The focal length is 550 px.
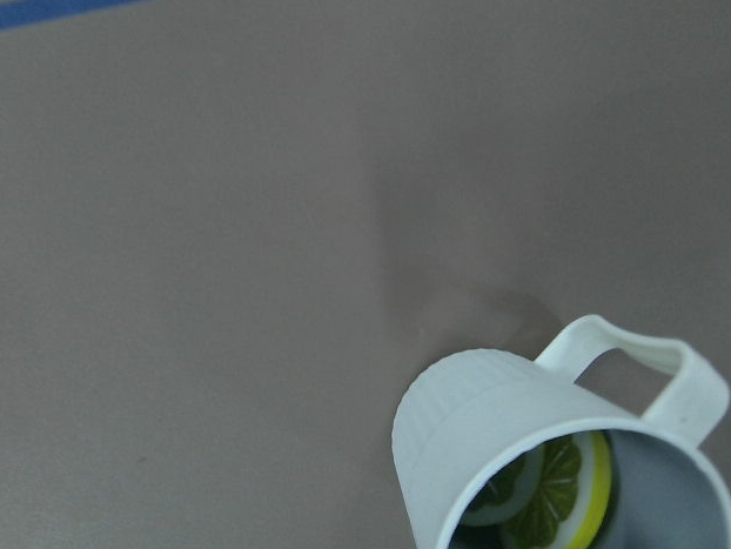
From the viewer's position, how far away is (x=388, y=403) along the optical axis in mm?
231

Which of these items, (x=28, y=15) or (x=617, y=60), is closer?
(x=28, y=15)

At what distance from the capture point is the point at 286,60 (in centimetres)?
21.7

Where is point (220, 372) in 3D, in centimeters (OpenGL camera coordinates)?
(-6.0, -4.0, -22.4)

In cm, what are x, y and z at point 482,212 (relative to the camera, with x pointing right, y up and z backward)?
(4.9, 2.6, -22.8)

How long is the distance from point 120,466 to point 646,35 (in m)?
0.281

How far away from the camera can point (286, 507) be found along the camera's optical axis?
0.231 meters

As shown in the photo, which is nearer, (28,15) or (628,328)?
(28,15)

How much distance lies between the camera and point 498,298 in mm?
231

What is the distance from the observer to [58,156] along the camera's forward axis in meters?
0.212

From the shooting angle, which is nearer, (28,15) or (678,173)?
(28,15)

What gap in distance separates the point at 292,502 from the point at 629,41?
0.239 metres

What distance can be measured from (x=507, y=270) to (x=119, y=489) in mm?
185

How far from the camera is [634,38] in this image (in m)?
0.228

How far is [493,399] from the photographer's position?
173 mm

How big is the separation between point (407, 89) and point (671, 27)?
11.5 centimetres

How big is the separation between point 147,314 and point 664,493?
0.647 feet

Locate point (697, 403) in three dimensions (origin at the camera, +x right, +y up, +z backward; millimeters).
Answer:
(117, -46, -193)

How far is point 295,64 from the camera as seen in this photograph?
21.7 centimetres

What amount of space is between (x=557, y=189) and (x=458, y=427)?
115 mm

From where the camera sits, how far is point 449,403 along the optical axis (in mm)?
184
